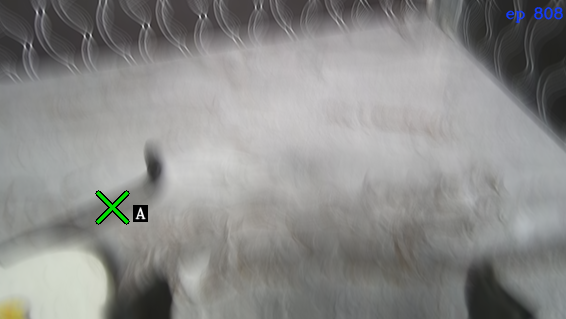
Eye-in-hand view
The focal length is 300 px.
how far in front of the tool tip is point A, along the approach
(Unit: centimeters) 11.4 cm
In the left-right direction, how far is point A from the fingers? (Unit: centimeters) 15.4 cm to the left
